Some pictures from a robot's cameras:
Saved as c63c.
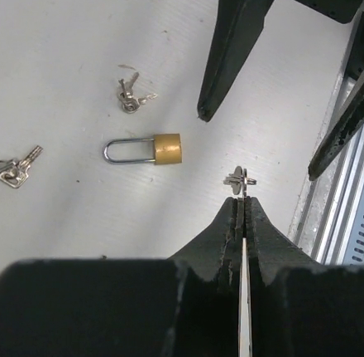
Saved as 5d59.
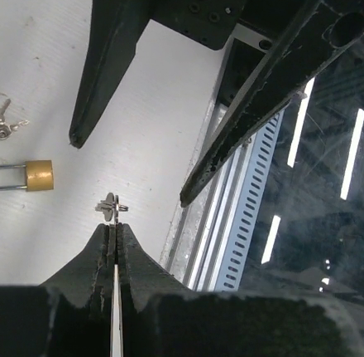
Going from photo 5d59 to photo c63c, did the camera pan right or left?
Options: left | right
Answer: left
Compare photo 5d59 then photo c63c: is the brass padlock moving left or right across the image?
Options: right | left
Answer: right
